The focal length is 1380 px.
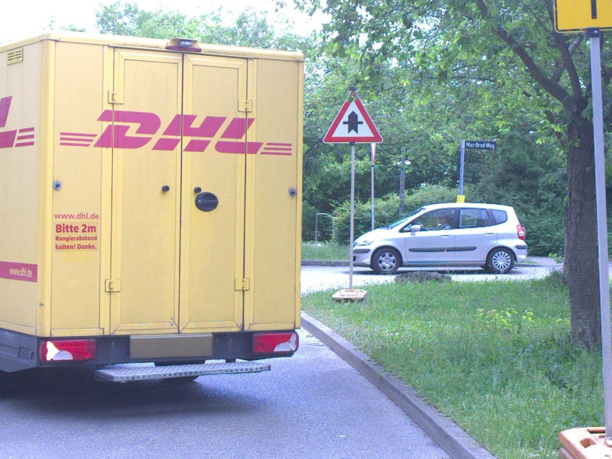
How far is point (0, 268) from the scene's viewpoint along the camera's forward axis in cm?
1010

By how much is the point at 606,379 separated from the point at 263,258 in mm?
2655

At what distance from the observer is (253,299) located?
997 centimetres

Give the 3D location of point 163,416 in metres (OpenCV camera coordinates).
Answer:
(-1.04, 1.35, 10.01)

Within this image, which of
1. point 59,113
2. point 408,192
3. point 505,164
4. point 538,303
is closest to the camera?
point 59,113

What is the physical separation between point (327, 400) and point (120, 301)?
7.02ft

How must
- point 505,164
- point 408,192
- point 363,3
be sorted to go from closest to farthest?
1. point 363,3
2. point 505,164
3. point 408,192

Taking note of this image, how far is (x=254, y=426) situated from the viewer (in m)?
9.70

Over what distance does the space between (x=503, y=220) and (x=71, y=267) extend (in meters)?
22.2

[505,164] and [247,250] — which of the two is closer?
[247,250]

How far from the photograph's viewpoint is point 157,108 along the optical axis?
9.55 m

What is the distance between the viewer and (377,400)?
35.6 feet

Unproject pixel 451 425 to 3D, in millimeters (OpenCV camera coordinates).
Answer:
(943, 1264, 8954)

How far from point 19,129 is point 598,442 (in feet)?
15.3

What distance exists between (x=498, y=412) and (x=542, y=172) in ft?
94.5

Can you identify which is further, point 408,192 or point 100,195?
point 408,192

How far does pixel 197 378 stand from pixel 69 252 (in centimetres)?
125

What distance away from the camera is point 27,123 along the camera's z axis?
961 cm

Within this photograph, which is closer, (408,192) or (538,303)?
(538,303)

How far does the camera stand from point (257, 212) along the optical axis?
995 cm

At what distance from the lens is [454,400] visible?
9.78 metres

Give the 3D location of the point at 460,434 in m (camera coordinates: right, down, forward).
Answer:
(0.96, 1.27, 8.63)

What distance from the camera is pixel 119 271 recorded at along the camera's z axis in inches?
371
